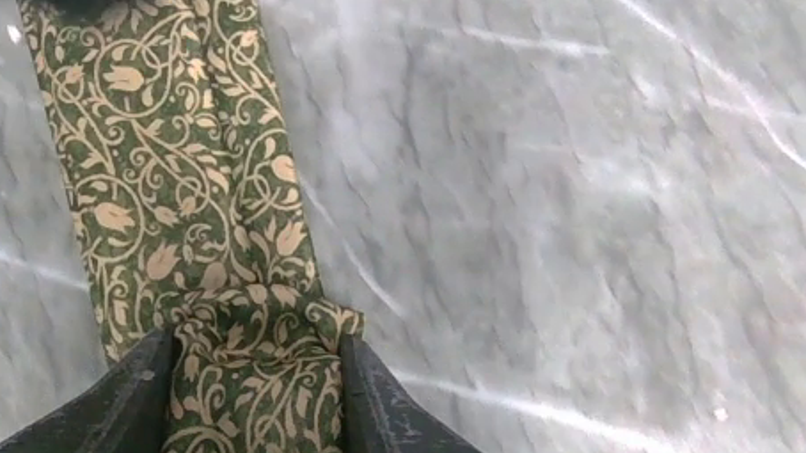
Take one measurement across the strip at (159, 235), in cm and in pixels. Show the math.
Actual size ≈ 4.8 cm
Opposite edges: (81, 254), (301, 201)
Apparent size = √((301 - 81)² + (254 - 201)²) = 226 px
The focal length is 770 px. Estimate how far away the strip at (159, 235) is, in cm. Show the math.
Distance = focal length × actual size / apparent size = 770 × 4.8 / 226 = 16.4 cm
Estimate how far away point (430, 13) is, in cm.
16.8
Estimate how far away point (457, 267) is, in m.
0.161
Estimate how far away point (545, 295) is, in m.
0.159
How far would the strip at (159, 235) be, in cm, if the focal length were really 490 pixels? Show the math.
Distance = focal length × actual size / apparent size = 490 × 4.8 / 226 = 10.4 cm
